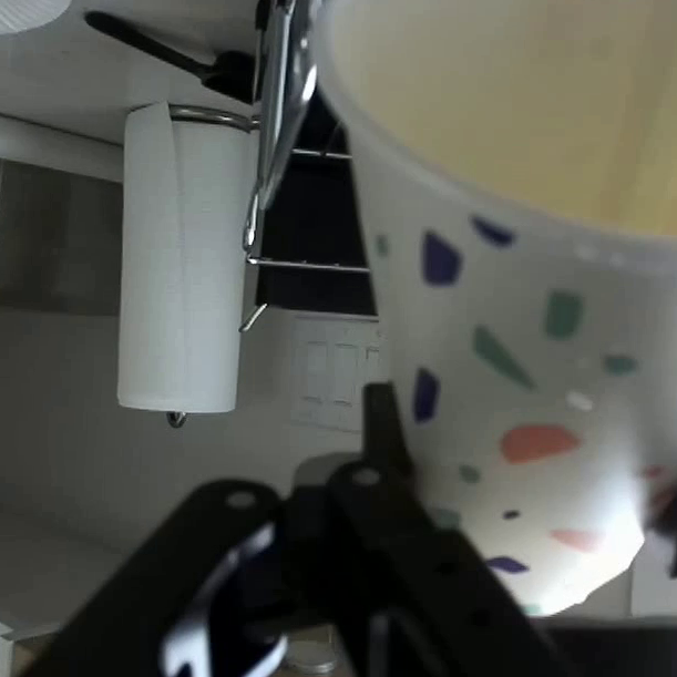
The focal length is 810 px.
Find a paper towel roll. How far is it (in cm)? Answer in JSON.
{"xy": [187, 156], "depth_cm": 77.0}
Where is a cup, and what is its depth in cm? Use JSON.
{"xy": [542, 264], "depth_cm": 8.6}
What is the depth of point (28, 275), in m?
0.93
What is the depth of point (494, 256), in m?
0.09
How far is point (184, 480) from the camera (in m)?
1.05
